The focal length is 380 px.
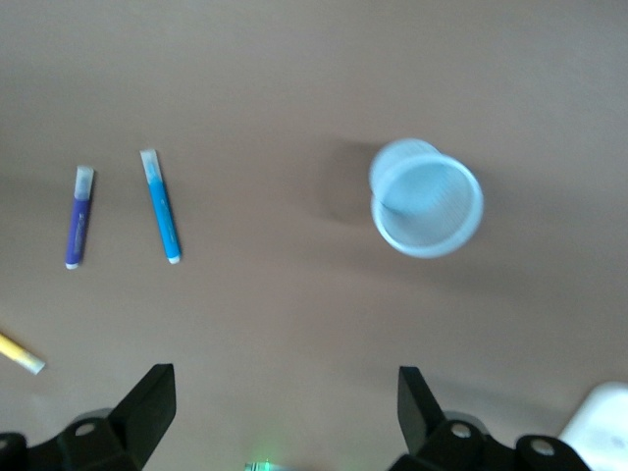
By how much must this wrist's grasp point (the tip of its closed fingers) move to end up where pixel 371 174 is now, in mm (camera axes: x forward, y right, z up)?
(246, 70, 128)

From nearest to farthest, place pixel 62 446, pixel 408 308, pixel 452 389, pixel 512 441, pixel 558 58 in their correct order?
pixel 62 446, pixel 558 58, pixel 408 308, pixel 452 389, pixel 512 441

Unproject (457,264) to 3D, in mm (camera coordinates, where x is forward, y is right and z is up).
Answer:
(451, 168, -33)

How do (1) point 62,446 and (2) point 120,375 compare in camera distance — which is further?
(2) point 120,375

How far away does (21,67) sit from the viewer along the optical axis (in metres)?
0.382

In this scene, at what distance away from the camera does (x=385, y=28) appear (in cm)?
35.4

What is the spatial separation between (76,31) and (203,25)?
0.416 ft

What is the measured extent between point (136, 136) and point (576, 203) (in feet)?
1.590

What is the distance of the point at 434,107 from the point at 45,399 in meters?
0.683

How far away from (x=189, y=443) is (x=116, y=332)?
0.228 metres

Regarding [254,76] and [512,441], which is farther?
[512,441]

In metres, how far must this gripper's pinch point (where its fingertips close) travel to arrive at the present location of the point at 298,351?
0.364

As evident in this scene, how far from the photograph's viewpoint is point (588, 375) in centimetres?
51.0

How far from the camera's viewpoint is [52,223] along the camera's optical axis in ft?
1.484

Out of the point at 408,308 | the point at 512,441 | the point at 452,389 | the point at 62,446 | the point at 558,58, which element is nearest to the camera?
the point at 62,446

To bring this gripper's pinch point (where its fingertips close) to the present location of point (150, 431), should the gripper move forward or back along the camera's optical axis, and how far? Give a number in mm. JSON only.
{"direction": "back", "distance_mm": 36}

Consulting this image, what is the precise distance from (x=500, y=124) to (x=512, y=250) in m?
0.149

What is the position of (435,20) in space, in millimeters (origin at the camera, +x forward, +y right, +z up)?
(349, 110, 201)

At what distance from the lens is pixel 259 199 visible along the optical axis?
1.407 ft

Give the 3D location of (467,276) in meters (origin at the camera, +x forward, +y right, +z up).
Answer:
(0.457, 0.182, -0.047)

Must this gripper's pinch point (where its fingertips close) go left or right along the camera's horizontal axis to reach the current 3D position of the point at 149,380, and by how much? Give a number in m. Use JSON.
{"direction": "left", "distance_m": 0.048}

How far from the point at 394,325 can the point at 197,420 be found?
341mm

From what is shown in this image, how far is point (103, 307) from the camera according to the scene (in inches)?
19.68

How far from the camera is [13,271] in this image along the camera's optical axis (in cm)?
48.3

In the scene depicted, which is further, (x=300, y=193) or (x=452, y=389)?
(x=452, y=389)

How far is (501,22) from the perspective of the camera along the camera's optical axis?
13.68 inches

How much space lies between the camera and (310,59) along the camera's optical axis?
368 millimetres
